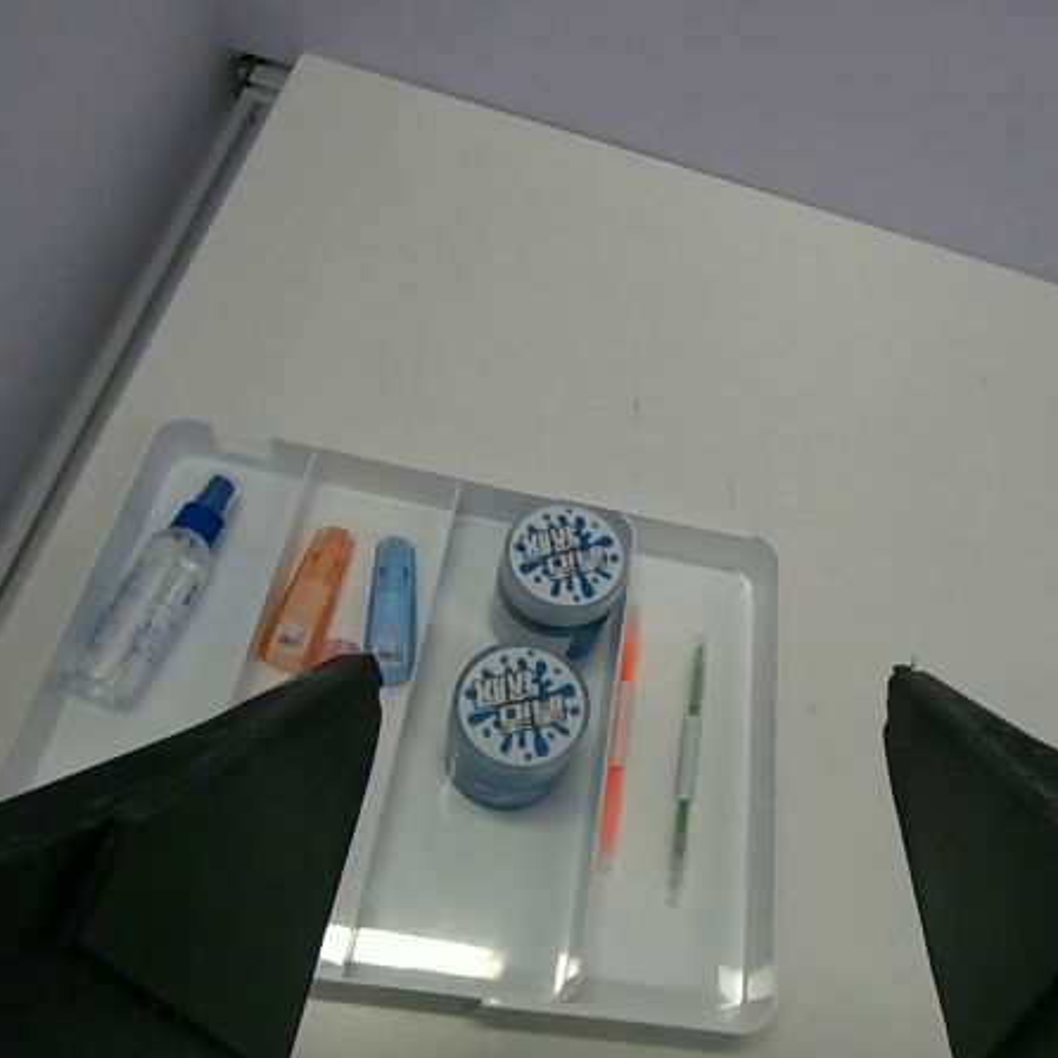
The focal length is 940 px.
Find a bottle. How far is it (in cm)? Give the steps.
Location: (138, 625)
Endpoints: (93, 699), (229, 483)
Size in the image = √((229 − 93)² + (699 − 483)²) = 255 px
Real size ≈ 12.8 cm
Distance from the camera = focal length × real size / size in the image = 940 × 12.8 / 255 = 47.2 cm
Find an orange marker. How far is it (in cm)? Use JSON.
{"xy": [634, 625], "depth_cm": 54.4}
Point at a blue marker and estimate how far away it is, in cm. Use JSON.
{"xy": [392, 601], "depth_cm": 49.5}
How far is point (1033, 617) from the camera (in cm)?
63.3
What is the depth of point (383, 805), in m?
0.458
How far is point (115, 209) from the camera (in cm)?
57.8
